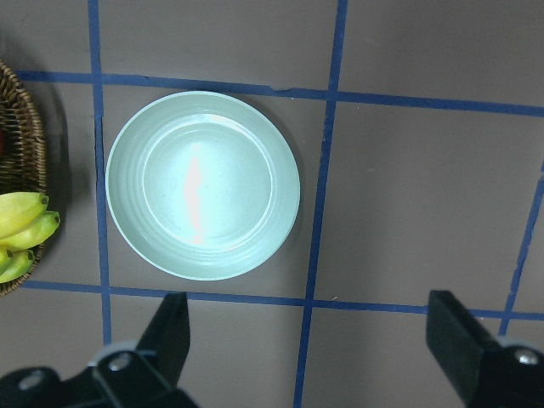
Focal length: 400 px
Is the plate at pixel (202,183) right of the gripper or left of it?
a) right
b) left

b

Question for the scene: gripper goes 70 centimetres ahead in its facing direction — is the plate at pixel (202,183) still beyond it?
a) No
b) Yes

a

